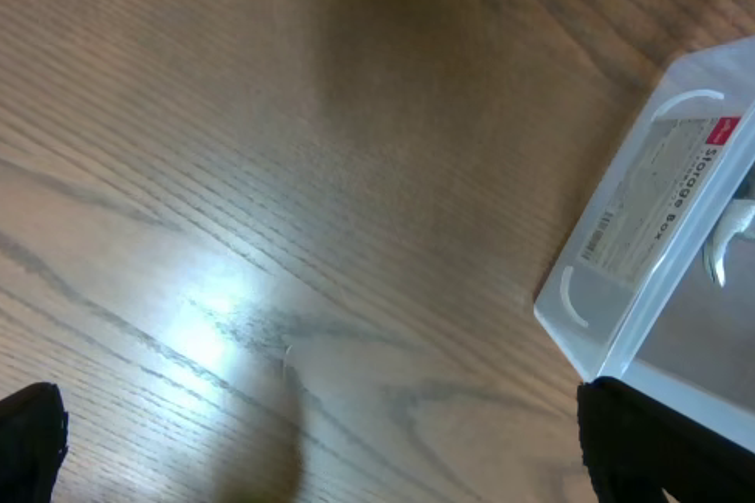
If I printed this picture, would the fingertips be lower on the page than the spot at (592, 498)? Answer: no
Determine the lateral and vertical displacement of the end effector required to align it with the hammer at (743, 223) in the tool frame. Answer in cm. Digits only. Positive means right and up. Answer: 21.9, -4.5
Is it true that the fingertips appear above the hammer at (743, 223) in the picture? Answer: no
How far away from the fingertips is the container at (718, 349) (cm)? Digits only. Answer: 31.2
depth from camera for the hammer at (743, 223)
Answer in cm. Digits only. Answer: 26.9
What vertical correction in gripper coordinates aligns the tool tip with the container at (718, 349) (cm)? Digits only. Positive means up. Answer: -12.7
